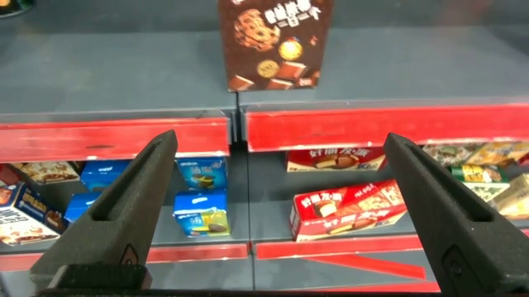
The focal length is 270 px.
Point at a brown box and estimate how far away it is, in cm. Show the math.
Location: (274, 30)
Edges: (223, 45), (324, 45)
Size in pixels = 324 - 223 = 101 px
Actual size ≈ 9.5 cm
Distance = focal length * actual size / size in pixels = 270 * 9.5 / 101 = 25.4 cm
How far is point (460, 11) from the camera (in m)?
0.376
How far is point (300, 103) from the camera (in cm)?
27.6
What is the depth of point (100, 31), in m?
0.342
